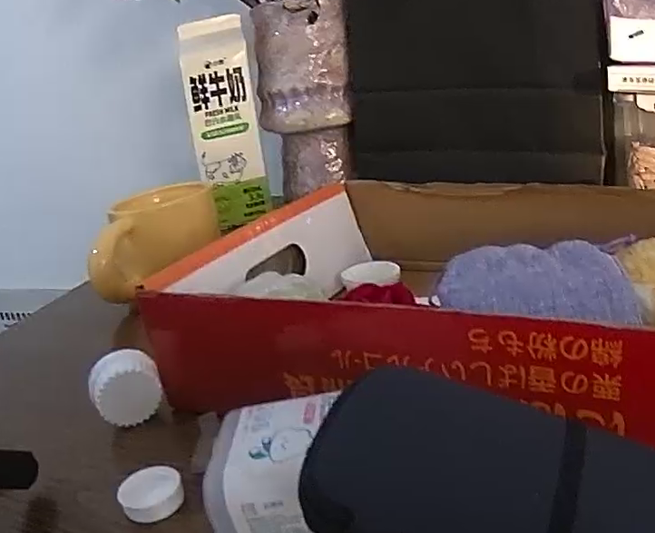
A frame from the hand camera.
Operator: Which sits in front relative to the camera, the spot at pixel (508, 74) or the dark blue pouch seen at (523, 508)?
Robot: The dark blue pouch seen at (523, 508)
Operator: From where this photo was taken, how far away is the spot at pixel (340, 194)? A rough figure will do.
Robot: 514 mm
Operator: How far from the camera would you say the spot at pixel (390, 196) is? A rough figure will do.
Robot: 506 mm
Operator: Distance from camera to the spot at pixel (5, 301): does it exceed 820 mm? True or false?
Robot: True
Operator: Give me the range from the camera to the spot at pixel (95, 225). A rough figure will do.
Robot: 1118 mm
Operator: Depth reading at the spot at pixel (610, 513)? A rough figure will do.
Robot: 159 mm
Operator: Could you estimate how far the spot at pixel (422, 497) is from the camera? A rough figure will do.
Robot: 163 mm
